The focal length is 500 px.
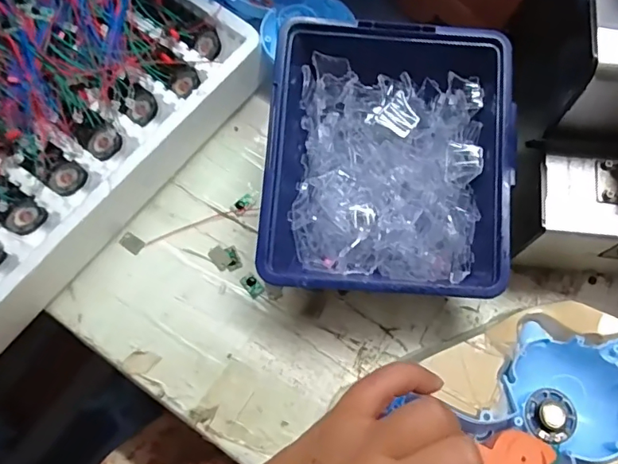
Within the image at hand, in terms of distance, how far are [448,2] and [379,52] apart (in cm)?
9.4

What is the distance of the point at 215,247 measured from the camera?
34.8 centimetres

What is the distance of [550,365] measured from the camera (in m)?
0.280

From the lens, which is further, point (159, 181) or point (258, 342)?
point (159, 181)

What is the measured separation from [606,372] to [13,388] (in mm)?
1074

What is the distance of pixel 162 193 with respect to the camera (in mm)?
366

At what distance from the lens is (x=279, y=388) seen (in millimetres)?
314

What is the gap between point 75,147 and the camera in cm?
34.4

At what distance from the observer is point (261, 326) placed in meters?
0.327

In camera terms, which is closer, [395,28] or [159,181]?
[395,28]

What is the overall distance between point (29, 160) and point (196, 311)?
5.49 inches

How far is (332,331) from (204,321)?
3.25 inches

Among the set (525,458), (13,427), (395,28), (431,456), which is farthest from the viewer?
(13,427)

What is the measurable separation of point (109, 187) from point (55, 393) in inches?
33.99

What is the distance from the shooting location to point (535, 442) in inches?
9.28

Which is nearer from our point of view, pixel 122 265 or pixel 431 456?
pixel 431 456

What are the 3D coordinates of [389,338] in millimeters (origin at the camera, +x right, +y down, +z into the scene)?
(53, 70, 319)

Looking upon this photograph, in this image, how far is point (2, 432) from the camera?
1.021 meters

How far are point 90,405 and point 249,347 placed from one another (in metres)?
0.766

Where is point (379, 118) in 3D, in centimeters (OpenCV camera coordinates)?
(4.7, -7.4, 32.1)

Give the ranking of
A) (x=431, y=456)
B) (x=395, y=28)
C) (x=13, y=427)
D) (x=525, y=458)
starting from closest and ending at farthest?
(x=431, y=456) → (x=525, y=458) → (x=395, y=28) → (x=13, y=427)

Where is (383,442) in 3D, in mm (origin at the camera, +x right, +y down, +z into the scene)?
(31, 88, 204)

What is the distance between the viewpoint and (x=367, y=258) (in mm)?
314
